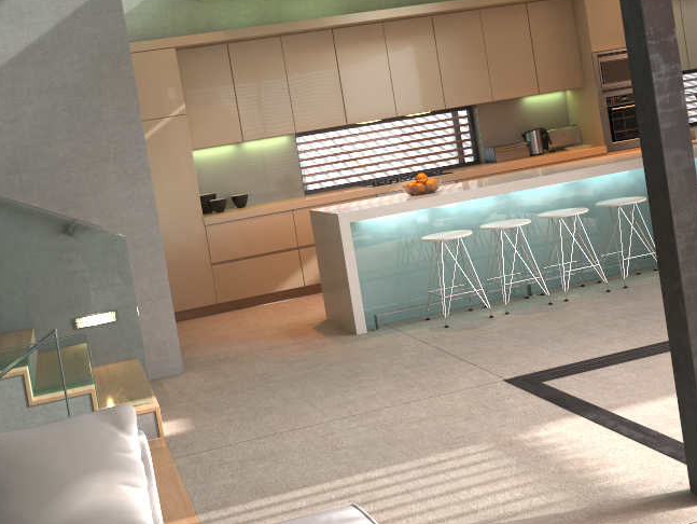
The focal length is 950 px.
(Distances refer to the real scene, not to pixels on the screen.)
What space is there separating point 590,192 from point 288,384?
318 centimetres

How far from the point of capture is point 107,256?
516 centimetres

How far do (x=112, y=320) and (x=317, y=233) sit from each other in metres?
2.65

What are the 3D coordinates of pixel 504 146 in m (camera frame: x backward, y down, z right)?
(-9.92, -1.21, 1.62)

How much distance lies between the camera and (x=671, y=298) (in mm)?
3479

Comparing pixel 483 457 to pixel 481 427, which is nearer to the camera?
pixel 483 457

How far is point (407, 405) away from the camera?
5.16 meters

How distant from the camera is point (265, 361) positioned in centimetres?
665

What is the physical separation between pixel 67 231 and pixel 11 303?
1.58ft

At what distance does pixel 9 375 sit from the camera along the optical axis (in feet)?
9.97

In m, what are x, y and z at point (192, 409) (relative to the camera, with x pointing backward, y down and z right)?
(-5.72, 0.87, -0.93)

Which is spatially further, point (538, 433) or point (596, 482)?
point (538, 433)

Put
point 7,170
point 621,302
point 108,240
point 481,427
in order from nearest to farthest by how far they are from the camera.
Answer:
point 481,427 → point 108,240 → point 7,170 → point 621,302

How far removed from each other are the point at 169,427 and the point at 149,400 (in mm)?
217

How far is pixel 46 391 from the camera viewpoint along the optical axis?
10.1 ft

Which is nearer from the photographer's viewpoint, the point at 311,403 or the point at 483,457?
the point at 483,457

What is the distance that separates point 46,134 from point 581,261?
4076 mm

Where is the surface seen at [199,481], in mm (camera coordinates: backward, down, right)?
(-4477, 1011, -691)

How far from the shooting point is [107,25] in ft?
20.7

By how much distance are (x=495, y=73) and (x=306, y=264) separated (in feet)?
9.11

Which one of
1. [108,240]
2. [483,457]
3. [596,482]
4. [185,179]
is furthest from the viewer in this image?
[185,179]

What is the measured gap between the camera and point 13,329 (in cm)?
505

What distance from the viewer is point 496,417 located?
4764 millimetres
